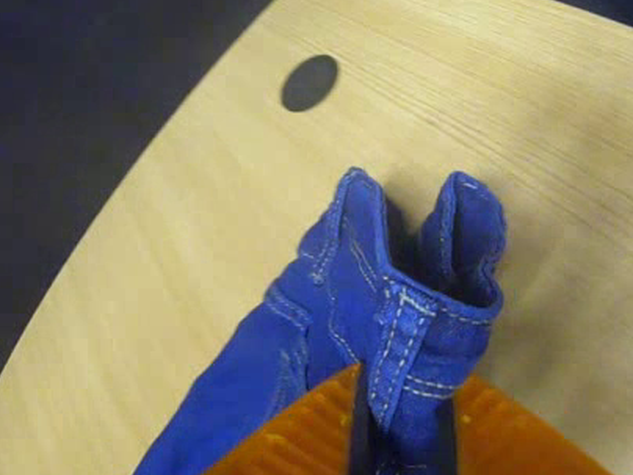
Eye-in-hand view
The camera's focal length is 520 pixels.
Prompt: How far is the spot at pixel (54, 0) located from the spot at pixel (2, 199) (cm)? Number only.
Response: 21.2

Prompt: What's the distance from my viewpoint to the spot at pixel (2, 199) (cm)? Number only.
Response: 40.8

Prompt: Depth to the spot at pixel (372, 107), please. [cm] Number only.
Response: 32.8

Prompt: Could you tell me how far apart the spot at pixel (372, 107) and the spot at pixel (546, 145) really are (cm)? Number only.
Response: 12.8

